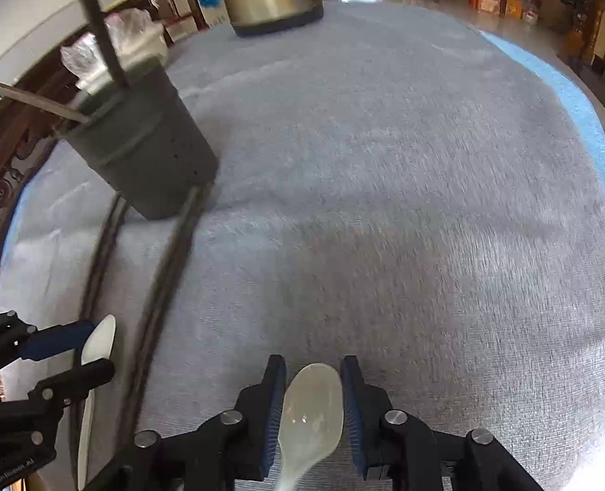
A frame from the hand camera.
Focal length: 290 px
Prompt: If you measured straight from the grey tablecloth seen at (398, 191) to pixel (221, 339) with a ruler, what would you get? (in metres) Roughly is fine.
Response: ~0.12 metres

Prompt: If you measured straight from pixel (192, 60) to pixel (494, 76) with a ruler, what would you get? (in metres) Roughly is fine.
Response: ~0.39 metres

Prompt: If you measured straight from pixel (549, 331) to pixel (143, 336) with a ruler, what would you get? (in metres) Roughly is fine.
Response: ~0.22 metres

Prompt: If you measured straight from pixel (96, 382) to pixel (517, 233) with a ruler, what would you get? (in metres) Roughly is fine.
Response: ~0.25 metres

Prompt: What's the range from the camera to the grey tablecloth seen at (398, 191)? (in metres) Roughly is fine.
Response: ~0.15 metres

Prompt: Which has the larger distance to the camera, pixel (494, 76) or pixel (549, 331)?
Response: pixel (494, 76)

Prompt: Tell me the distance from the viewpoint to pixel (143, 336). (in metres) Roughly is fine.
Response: ~0.14 metres

